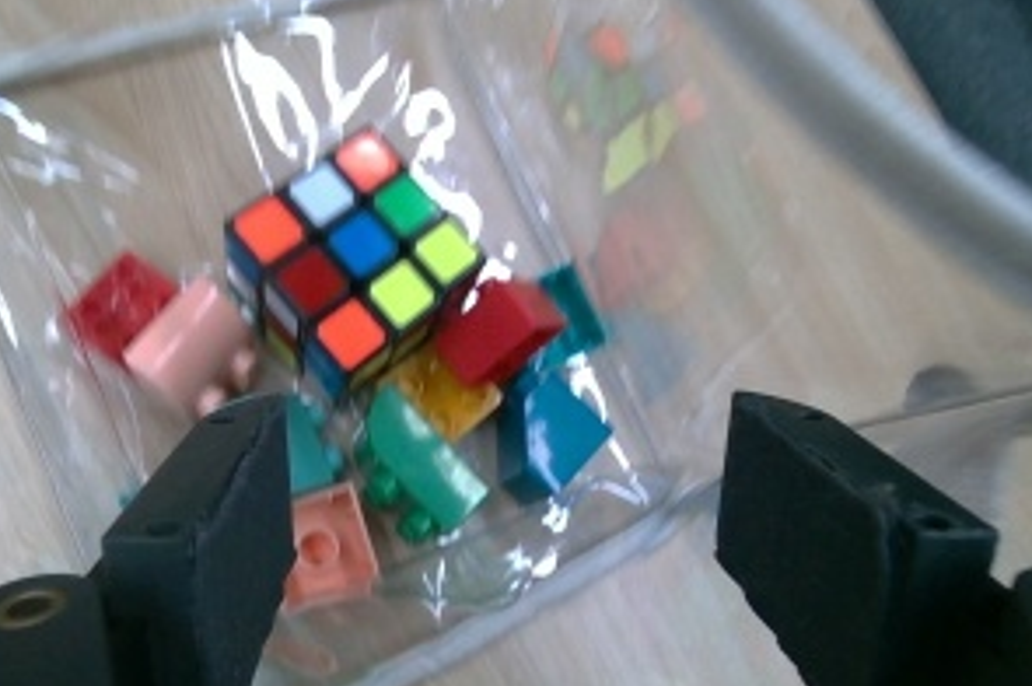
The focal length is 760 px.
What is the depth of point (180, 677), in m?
0.070
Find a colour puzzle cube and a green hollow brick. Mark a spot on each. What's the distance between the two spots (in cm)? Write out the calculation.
Colour puzzle cube: at (355, 260), depth ≈ 21.3 cm
Green hollow brick: at (421, 481), depth ≈ 22.9 cm
Difference across the image ≈ 6.6 cm
Depth difference = 22.9 - 21.3 = 1.6 cm
Total distance = sqrt(difference across the image^2 + depth difference^2) = sqrt(6.6^2 + 1.6^2) = 6.8 cm
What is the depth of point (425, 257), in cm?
21.8
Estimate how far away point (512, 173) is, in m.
0.298
